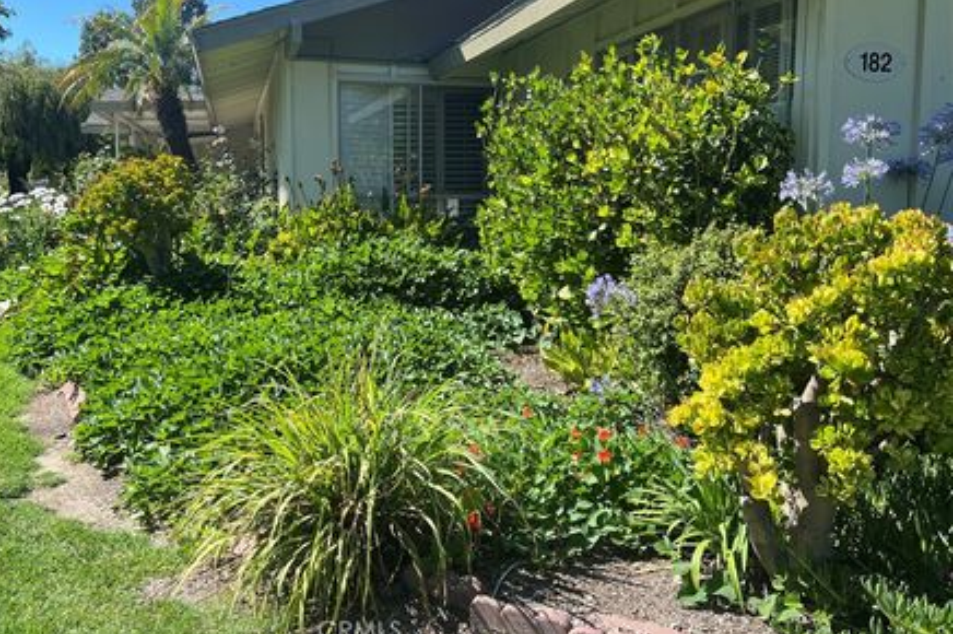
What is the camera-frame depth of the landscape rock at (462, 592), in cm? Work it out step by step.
Opposite edges: (466, 575), (466, 613)
Physical span parallel to the image plane ≈ 14.4 cm
Apparent span = 613 - 575 = 38 px
Focal length ≈ 830 px
Distance = focal length × physical span / apparent span = 830 × 14.4 / 38 = 314.5 cm
